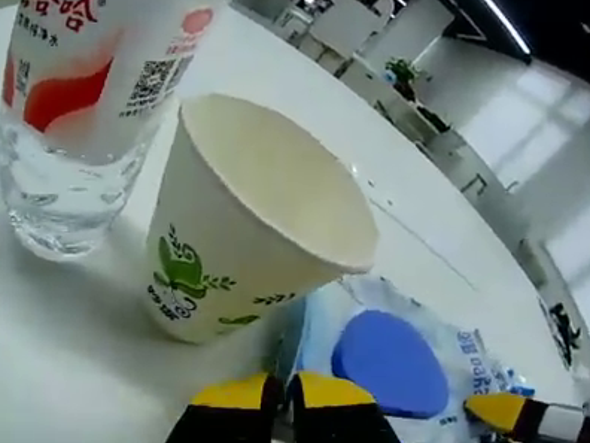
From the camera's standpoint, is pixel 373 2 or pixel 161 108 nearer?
pixel 161 108

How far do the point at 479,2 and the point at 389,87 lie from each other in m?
2.739

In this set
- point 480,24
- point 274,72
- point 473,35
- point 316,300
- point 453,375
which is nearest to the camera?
point 316,300

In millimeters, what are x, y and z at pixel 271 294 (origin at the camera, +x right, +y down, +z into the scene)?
(-7, 21, 90)

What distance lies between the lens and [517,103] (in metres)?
3.146

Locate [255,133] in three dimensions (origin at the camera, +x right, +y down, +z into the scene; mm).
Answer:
(-14, -32, 111)

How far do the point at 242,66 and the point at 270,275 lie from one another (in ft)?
1.290

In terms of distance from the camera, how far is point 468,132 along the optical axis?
369.2cm

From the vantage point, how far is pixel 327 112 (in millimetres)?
488

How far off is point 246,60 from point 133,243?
0.388 metres

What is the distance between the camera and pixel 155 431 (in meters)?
0.088

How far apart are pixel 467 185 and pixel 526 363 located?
2905mm

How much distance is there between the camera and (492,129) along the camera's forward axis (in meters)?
3.345

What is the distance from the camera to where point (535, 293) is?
1097 millimetres

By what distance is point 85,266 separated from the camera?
11.1 centimetres

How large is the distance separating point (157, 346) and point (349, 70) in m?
2.969

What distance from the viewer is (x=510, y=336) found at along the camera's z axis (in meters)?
0.433

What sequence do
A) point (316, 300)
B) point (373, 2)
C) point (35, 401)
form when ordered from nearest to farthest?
1. point (35, 401)
2. point (316, 300)
3. point (373, 2)

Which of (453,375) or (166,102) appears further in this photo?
(453,375)

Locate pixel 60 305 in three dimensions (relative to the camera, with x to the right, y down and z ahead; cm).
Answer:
(-9.0, 3.1, 9.4)

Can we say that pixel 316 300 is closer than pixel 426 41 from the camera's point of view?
Yes

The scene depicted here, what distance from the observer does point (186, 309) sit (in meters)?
0.101

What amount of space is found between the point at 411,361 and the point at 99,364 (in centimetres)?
16.1
